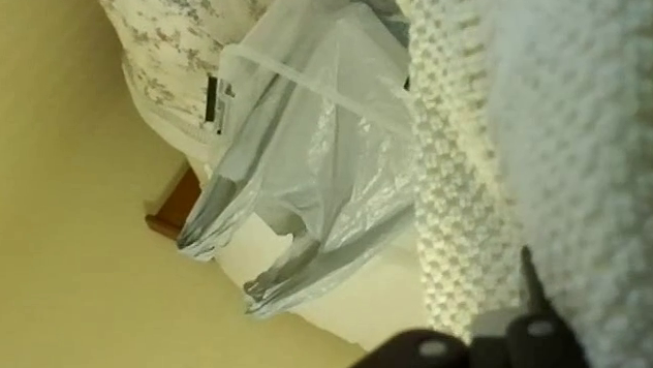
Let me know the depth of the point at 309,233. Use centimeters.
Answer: 111.9
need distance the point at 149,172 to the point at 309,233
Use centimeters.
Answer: 89.8
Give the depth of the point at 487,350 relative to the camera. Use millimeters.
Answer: 124
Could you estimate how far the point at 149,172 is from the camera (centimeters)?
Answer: 191.9
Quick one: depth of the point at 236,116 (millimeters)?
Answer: 1110
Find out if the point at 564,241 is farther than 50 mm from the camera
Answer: Yes.
